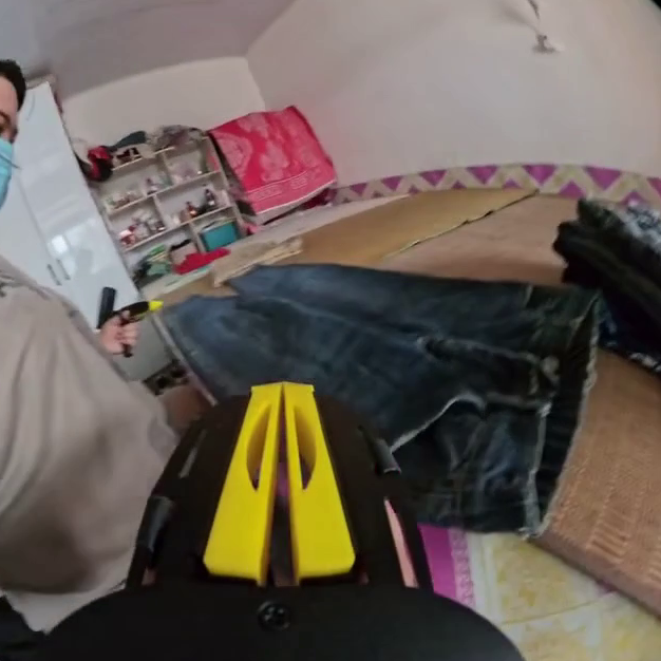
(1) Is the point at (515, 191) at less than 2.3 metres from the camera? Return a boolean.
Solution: True
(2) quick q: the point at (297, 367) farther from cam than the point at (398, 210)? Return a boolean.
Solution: False
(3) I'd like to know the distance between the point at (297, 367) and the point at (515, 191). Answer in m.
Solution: 1.803 metres.
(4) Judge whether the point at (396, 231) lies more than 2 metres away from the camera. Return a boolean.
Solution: False
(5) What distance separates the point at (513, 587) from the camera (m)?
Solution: 0.165 metres.
